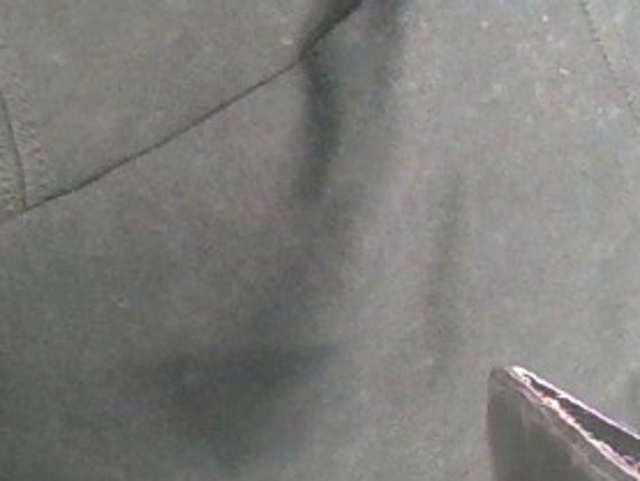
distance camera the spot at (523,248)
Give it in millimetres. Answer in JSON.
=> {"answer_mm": 196}
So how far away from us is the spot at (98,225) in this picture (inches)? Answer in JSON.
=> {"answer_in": 5.9}
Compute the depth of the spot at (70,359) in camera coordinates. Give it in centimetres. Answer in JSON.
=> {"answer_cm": 15.1}
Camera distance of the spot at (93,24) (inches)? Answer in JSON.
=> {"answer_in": 5.8}
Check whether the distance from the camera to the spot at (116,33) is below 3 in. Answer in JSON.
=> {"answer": false}
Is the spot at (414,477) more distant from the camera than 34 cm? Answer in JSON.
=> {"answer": false}
